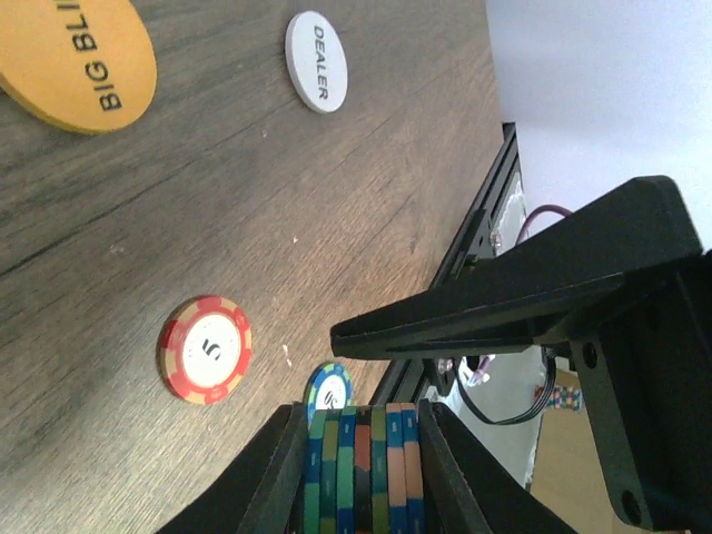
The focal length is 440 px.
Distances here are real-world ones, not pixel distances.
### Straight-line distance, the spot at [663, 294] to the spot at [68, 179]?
6 inches

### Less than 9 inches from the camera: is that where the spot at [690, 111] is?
No

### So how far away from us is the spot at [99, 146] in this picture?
5 inches

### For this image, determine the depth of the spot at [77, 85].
5 inches

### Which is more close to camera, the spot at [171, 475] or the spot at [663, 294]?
The spot at [663, 294]

